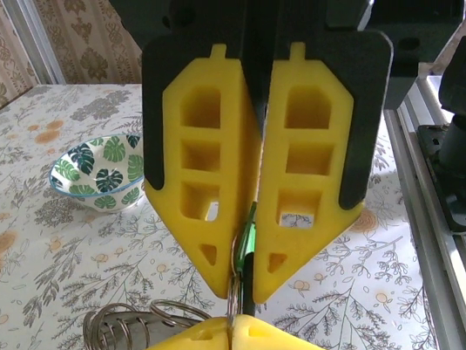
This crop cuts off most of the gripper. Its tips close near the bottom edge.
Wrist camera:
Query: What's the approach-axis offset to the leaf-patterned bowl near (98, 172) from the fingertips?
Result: 33.9cm.
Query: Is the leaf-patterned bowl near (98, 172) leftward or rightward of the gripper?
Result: Left.
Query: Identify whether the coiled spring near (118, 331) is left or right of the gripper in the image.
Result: Left.
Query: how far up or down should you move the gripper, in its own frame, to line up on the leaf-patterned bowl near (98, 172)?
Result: Down by 7.3cm.
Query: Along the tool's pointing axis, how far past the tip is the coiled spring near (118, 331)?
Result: 12.8cm.
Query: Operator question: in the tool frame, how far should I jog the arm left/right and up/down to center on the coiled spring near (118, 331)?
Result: Left by 8.6cm, then down by 13.0cm.
